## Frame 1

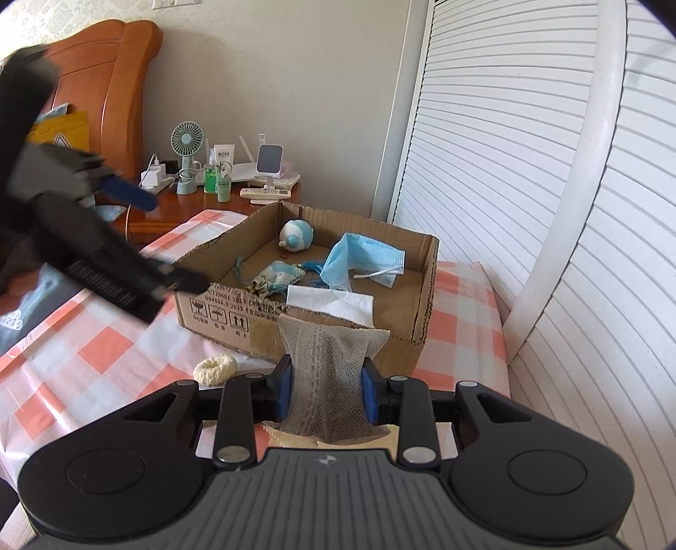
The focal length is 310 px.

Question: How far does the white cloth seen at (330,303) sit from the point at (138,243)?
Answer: 591 millimeters.

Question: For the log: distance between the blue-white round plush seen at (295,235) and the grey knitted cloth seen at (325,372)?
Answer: 328 millimeters.

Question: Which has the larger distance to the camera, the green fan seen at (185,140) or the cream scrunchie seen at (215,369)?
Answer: The green fan.

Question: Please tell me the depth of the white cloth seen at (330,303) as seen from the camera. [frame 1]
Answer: 350 millimeters.

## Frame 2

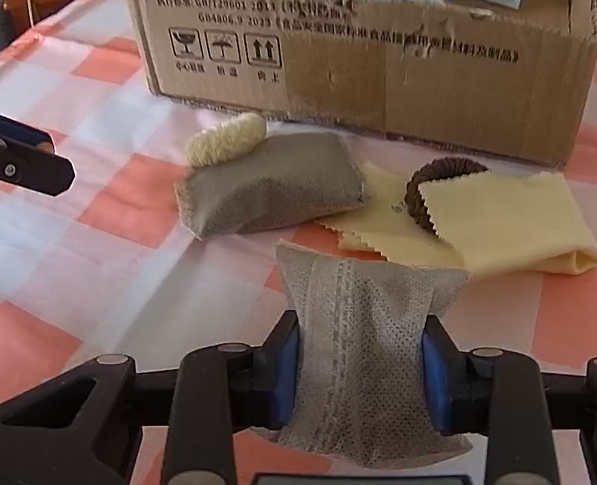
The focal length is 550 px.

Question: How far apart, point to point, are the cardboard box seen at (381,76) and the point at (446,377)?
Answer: 191 millimeters.

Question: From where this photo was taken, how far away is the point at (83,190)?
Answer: 281 millimeters.

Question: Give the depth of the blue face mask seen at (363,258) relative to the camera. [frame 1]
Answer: 412 millimeters.

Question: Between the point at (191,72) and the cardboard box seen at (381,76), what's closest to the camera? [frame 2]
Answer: The cardboard box seen at (381,76).

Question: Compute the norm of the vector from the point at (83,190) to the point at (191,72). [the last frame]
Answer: 91 millimeters.

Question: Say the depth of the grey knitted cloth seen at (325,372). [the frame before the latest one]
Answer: 134 millimeters.

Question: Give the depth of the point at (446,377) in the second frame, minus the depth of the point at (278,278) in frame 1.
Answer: -262 millimeters.

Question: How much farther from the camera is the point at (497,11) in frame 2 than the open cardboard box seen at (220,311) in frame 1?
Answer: 72 millimeters.

